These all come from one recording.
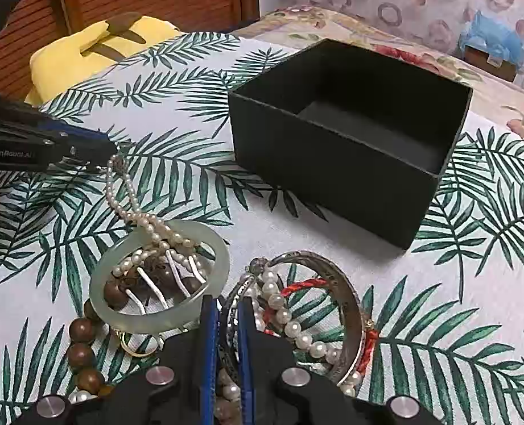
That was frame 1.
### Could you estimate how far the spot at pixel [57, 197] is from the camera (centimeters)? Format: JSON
{"estimate_cm": 22.6}

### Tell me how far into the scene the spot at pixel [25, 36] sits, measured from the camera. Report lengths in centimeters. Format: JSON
{"estimate_cm": 65.0}

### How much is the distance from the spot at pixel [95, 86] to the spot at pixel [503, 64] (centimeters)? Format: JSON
{"estimate_cm": 185.9}

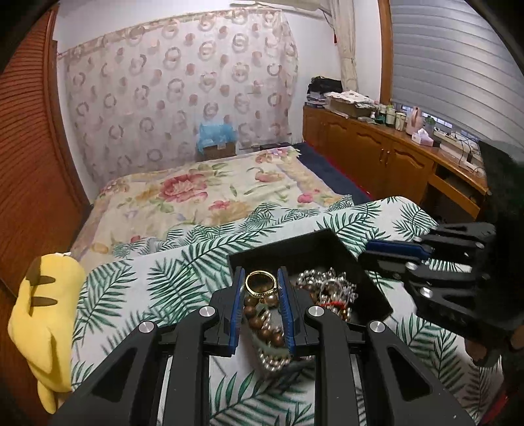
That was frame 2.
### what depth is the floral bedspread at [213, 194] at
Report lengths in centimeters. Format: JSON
{"estimate_cm": 95.9}

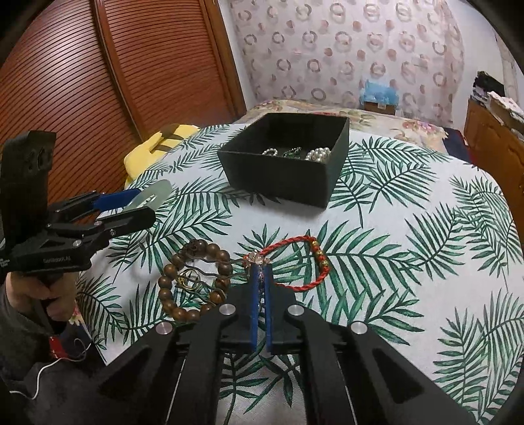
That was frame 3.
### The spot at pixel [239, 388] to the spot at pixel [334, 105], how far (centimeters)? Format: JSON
{"estimate_cm": 224.1}

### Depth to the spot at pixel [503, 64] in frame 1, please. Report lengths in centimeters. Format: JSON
{"estimate_cm": 135.2}

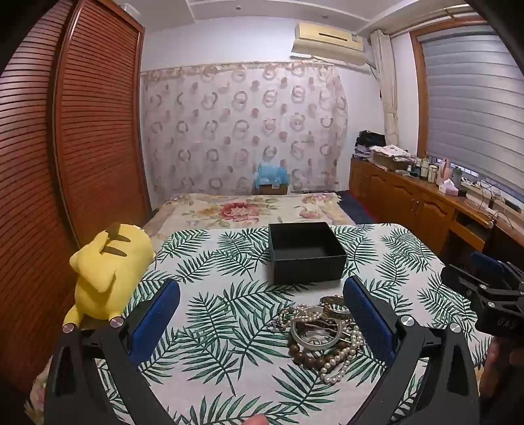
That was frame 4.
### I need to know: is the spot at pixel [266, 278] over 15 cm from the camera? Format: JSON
{"estimate": true}

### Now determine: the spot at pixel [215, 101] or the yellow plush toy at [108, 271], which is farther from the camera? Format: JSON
{"estimate": "spot at pixel [215, 101]"}

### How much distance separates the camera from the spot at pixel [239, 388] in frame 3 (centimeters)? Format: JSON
{"estimate_cm": 10.6}

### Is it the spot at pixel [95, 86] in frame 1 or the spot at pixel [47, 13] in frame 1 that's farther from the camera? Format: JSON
{"estimate": "spot at pixel [47, 13] in frame 1"}

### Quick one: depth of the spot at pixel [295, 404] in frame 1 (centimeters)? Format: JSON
{"estimate_cm": 7.2}

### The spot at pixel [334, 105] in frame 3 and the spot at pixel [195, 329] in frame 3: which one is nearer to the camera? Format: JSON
{"estimate": "spot at pixel [195, 329] in frame 3"}

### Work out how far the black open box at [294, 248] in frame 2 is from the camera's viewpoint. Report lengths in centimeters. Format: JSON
{"estimate_cm": 23.1}

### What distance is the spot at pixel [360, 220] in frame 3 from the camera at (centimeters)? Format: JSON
{"estimate_cm": 18.5}

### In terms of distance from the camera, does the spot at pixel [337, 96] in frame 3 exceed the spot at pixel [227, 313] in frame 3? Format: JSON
{"estimate": true}

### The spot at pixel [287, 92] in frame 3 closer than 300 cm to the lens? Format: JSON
{"estimate": true}

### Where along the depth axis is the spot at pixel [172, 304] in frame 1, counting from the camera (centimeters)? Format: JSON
{"estimate_cm": 16.2}

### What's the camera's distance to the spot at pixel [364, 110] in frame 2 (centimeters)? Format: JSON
{"estimate_cm": 134.3}

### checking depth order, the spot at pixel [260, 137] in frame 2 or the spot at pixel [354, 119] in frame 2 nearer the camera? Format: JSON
{"estimate": "spot at pixel [354, 119] in frame 2"}

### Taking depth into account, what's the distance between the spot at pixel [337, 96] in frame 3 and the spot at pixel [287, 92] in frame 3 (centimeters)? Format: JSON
{"estimate_cm": 55.0}

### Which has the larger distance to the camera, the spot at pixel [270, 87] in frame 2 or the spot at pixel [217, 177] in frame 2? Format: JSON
{"estimate": "spot at pixel [270, 87] in frame 2"}

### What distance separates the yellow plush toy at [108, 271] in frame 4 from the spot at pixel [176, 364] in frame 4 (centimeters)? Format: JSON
{"estimate_cm": 41.2}

